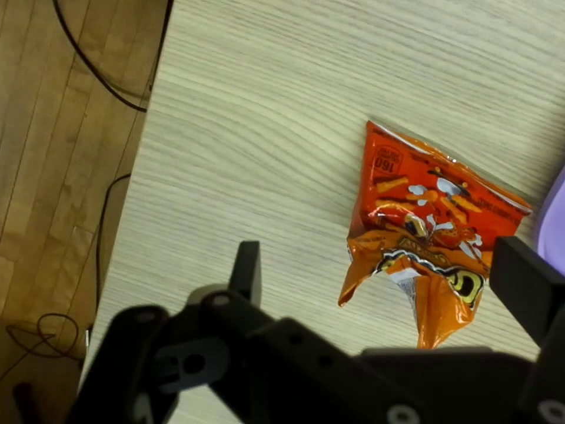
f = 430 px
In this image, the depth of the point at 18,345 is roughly 130.9 centimeters.
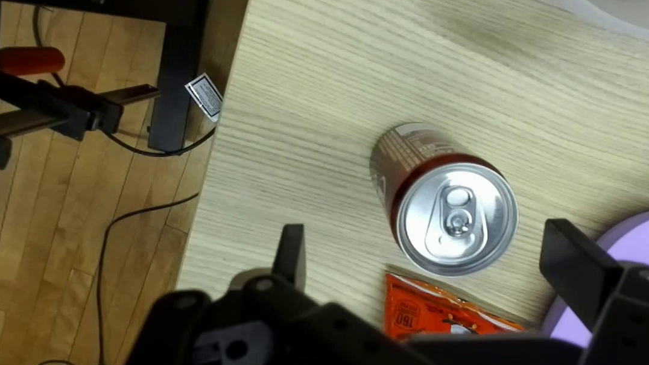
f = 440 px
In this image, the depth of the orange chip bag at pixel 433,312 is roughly 29.7 centimeters.
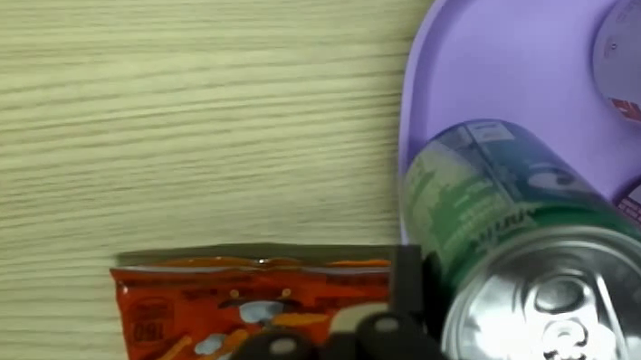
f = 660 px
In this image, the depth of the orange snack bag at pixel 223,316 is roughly 26.4 centimeters.
